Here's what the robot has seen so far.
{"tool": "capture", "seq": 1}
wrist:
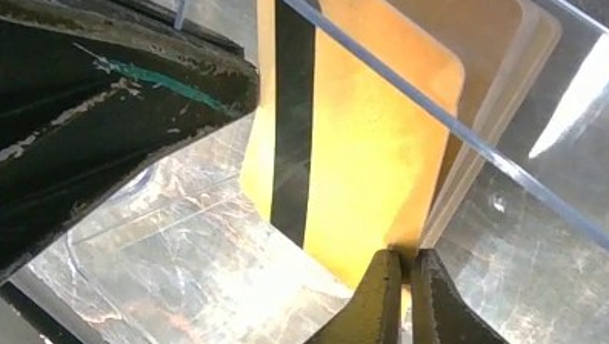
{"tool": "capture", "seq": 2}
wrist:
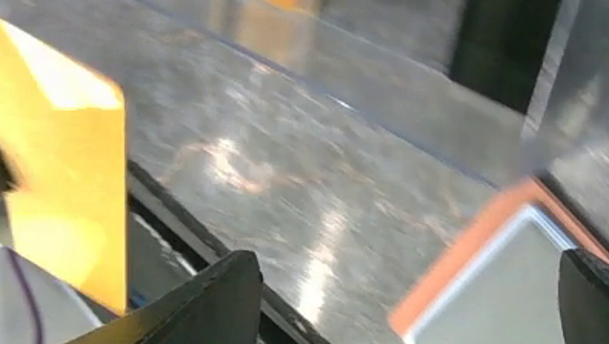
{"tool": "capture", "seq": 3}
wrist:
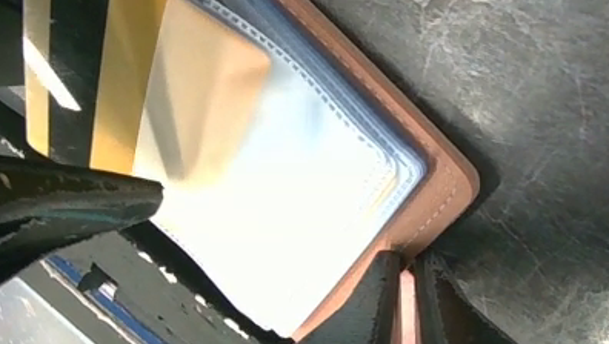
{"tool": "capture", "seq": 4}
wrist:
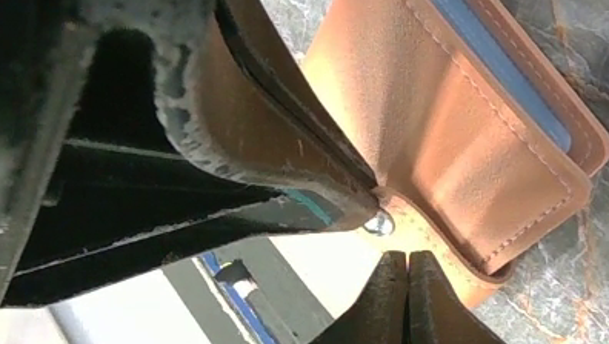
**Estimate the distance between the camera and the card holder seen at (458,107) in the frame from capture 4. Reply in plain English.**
0.138 meters.

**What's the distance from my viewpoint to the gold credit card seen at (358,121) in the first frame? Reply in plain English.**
I'd estimate 0.134 meters.

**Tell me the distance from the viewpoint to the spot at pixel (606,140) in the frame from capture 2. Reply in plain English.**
It's roughly 0.206 meters from the lens.

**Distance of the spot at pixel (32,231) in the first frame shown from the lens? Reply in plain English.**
0.135 meters from the camera.

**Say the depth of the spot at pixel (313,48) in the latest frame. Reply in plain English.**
Its depth is about 0.175 meters.

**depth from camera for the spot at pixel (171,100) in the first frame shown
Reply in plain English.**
Maybe 0.142 meters.

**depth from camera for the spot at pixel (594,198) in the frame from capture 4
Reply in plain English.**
It's 0.138 meters away.

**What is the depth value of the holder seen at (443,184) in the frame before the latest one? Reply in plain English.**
I'd estimate 0.128 meters.

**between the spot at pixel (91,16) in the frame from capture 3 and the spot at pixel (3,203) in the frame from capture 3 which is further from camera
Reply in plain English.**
The spot at pixel (91,16) in the frame from capture 3, I'd say.

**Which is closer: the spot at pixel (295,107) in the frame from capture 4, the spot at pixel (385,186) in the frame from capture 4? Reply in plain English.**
The spot at pixel (295,107) in the frame from capture 4 sits closer.

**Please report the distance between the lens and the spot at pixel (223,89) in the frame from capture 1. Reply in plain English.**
I'd say 0.148 meters.

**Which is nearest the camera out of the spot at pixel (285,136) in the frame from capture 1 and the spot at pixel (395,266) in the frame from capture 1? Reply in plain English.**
The spot at pixel (395,266) in the frame from capture 1, I think.

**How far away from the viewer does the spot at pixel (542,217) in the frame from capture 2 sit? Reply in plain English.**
Approximately 0.223 meters.

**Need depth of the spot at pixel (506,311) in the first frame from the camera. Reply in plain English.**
Around 0.174 meters.

